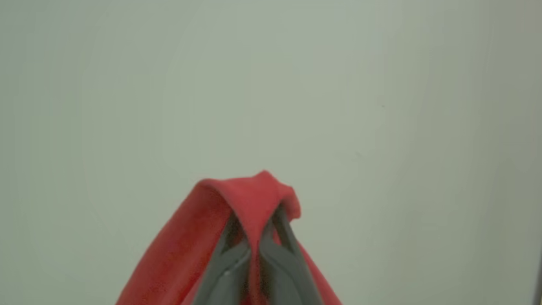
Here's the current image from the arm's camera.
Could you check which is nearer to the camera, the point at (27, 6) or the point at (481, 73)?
the point at (27, 6)
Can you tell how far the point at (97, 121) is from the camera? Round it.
36 centimetres
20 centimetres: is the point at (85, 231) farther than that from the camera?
yes
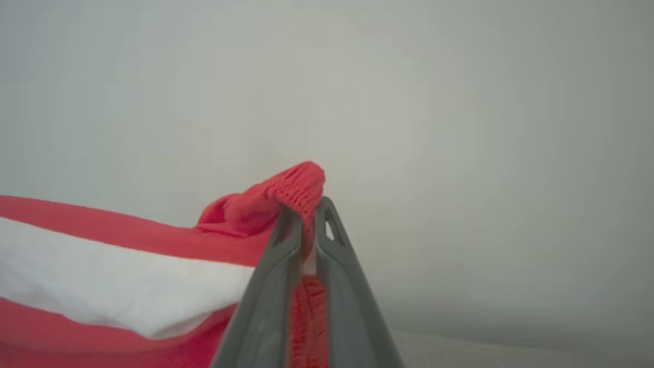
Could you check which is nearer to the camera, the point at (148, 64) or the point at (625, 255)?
the point at (625, 255)
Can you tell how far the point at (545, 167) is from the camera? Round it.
34 centimetres
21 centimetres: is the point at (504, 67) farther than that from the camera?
yes
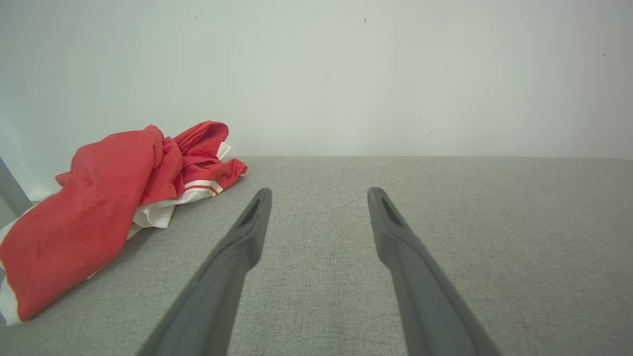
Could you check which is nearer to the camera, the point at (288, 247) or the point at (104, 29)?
the point at (288, 247)
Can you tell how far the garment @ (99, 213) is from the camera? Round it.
23 centimetres
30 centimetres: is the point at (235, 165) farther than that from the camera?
yes
